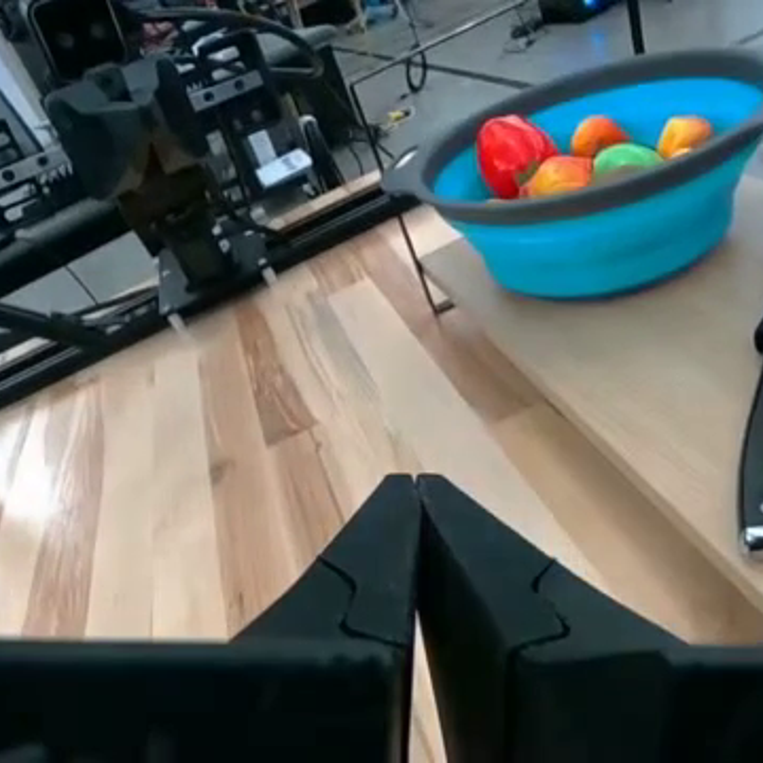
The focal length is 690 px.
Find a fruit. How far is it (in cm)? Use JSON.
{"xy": [516, 145], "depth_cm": 43.2}
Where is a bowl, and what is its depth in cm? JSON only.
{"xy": [592, 242], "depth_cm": 33.9}
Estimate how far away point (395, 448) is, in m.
0.427
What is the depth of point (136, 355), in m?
0.699
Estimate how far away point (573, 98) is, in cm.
45.8
